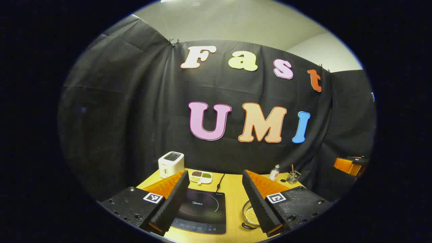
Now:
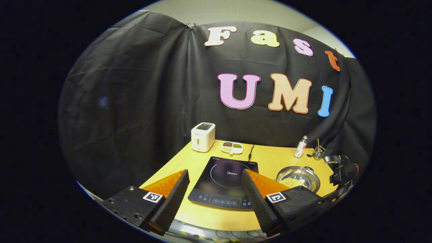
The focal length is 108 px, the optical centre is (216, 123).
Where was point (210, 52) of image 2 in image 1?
[185, 75]
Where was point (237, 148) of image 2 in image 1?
[206, 178]
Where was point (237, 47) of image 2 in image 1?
[212, 71]
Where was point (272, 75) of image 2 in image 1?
[244, 105]
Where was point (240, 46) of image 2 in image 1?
[216, 70]
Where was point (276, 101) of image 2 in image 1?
[247, 132]
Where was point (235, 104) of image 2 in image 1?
[204, 135]
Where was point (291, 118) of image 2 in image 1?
[263, 148]
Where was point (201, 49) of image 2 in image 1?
[177, 72]
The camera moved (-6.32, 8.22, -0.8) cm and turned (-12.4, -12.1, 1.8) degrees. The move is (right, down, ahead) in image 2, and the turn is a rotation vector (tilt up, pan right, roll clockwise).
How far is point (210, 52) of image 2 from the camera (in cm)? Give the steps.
Same point in image 1: (185, 75)
Lens distortion: too large to triangulate
Depth by eye ~ 69.7 cm
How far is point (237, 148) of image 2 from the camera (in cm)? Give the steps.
Same point in image 1: (206, 178)
Lens distortion: too large to triangulate
Depth by eye ~ 72.0 cm
